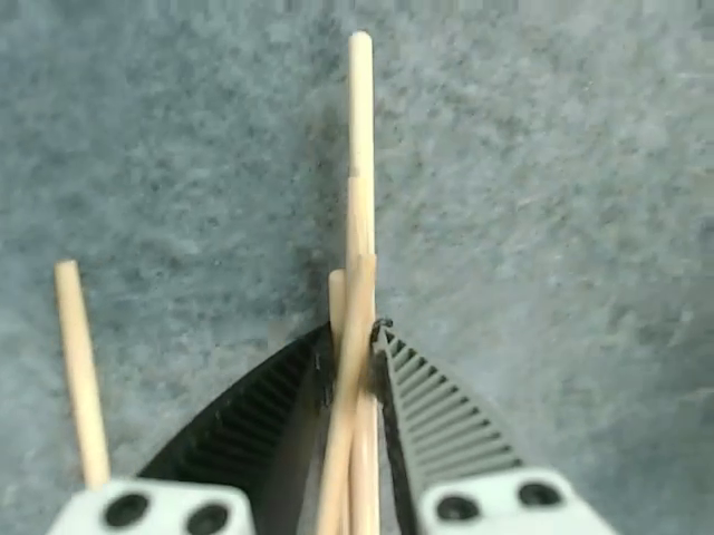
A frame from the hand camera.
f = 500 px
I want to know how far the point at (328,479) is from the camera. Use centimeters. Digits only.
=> 12.4
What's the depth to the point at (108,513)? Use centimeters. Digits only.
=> 7.2
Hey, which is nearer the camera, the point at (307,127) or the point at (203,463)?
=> point at (203,463)
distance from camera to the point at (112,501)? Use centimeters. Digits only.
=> 7.3
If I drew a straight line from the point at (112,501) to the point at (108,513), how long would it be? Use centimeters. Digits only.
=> 0.2
